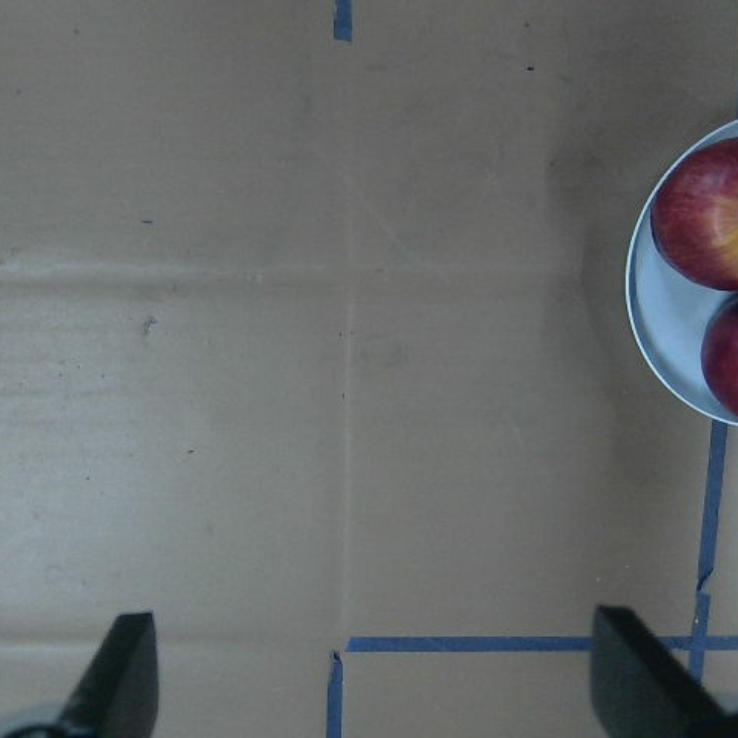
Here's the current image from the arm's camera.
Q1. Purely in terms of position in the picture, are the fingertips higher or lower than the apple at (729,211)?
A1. lower

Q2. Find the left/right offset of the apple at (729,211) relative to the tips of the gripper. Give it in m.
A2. right: 0.192 metres

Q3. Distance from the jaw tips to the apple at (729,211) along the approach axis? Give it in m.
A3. around 0.210 metres

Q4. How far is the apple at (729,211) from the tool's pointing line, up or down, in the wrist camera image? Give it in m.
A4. up: 0.117 metres

